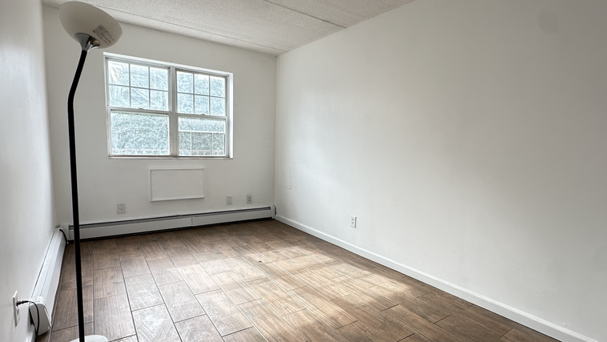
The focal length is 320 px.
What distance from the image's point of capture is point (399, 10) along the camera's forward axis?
9.65 ft

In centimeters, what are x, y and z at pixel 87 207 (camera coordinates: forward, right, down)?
(381, -248, 42)

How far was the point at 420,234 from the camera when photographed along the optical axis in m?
2.79

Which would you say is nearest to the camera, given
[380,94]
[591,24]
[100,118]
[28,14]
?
[591,24]

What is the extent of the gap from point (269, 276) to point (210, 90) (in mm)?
2879

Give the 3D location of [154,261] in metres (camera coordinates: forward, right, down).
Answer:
(3.15, -1.43, 0.88)

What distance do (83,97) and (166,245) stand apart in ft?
6.26

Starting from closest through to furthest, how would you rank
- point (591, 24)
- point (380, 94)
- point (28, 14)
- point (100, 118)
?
point (591, 24), point (28, 14), point (380, 94), point (100, 118)

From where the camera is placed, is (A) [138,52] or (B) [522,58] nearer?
(B) [522,58]

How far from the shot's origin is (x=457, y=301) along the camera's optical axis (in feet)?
7.93

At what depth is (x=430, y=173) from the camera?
2.69 m

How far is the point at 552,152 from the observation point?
196 centimetres

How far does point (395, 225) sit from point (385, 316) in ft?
3.39

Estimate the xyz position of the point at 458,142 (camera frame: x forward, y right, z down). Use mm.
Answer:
(2479, 1210, -216)

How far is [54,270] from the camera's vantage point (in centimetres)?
248

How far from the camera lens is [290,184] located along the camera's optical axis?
468 centimetres

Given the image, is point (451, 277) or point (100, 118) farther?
point (100, 118)

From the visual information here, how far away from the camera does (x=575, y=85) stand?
6.10ft

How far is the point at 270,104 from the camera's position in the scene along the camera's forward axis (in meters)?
4.95

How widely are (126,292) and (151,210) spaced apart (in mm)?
1837

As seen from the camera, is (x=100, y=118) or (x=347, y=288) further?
(x=100, y=118)

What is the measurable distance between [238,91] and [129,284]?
2.92 m

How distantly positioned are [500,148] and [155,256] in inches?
127
